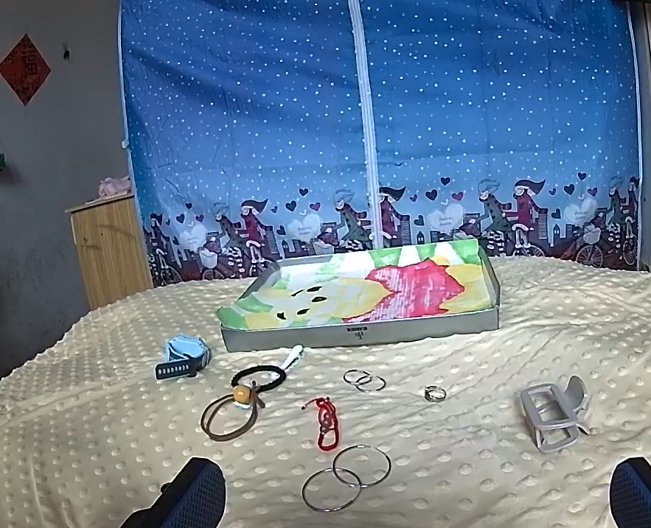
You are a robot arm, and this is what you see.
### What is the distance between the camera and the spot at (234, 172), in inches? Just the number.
50.0

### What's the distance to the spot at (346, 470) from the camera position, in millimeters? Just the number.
315

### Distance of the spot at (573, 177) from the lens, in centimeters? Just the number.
104.4

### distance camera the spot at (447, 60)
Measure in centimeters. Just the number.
107.1

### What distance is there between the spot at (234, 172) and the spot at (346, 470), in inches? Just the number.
42.5

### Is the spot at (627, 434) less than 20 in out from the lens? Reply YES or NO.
YES

